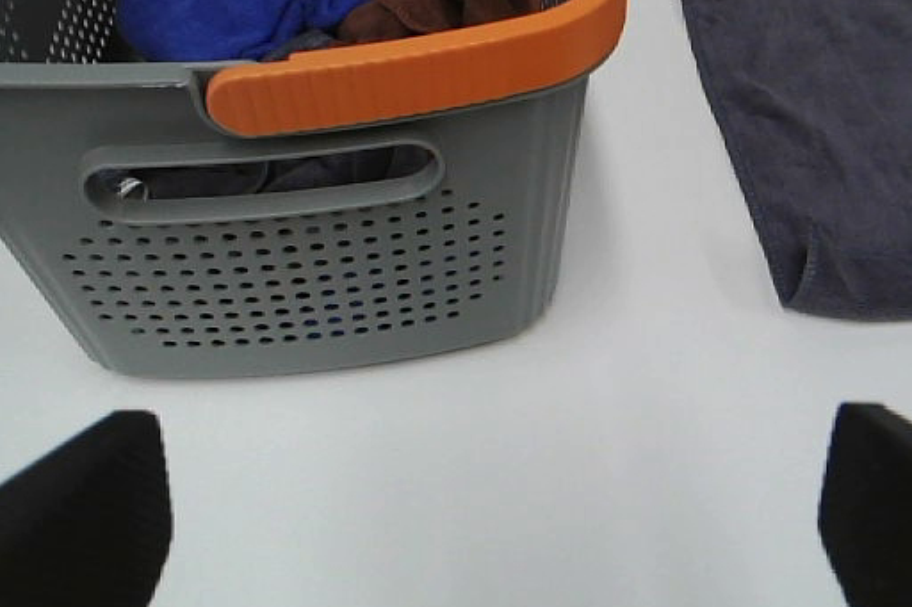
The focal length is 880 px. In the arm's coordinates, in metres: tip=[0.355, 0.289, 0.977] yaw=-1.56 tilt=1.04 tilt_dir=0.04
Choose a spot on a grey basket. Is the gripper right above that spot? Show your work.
Grey basket: at (433, 260)
Where the gripper would land: below the image
Gap right in the image ≈ -0.026 m
Gap up in the image ≈ 0.161 m
Image right, in the arm's axes = (cos(yaw), sin(yaw)) = (cos(-1.56), sin(-1.56)) = (0.011, -1.000)
Image up, in the arm's axes = (-sin(yaw), cos(yaw)) = (1.000, 0.011)
Move = gap right · image right + gap up · image up = -0.026 · (0.011, -1.000) + 0.161 · (1.000, 0.011) = (0.161, 0.028) m
New position = tip + move = (0.355, 0.289) + (0.161, 0.028) = (0.516, 0.317) m
Distance to move = √(0.161² + 0.028²) = 0.163 m
Lined up (within 0.02 m)? 0.163 ≥ 0.02, so no
